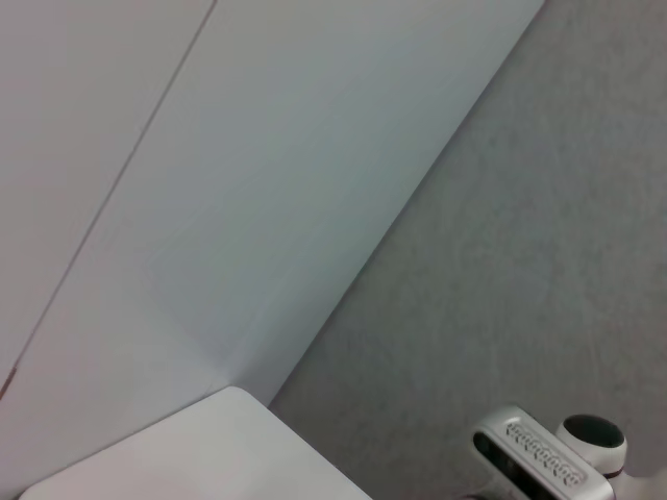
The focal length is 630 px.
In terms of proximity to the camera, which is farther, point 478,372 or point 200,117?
point 478,372

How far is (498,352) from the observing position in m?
1.007

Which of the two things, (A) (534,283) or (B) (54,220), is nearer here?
(B) (54,220)

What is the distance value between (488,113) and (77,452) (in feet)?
2.432

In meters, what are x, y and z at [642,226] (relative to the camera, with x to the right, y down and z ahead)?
(0.451, -0.038, 0.916)

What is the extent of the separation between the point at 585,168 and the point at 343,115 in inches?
19.14

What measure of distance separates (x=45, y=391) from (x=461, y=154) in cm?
72.9

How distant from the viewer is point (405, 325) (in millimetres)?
1063

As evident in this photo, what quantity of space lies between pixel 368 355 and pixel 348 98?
1.945 ft

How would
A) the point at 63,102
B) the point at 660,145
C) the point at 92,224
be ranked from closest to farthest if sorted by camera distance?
1. the point at 63,102
2. the point at 92,224
3. the point at 660,145

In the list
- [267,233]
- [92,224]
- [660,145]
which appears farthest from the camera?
[660,145]

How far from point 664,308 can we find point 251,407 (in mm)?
598

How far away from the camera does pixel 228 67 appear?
1.358ft

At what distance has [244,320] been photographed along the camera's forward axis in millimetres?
738

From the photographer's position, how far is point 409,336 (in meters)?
1.063

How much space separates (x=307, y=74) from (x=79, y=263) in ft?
0.744

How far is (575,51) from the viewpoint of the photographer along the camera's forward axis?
0.930 m

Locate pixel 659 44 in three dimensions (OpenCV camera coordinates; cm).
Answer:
(46.1, -29.0, 88.8)

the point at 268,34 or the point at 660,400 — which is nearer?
the point at 268,34

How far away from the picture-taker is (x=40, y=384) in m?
0.456

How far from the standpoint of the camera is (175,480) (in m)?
0.614

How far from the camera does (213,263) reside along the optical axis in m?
0.572

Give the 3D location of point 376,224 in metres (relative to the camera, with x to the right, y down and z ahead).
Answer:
(0.078, -0.044, 0.978)
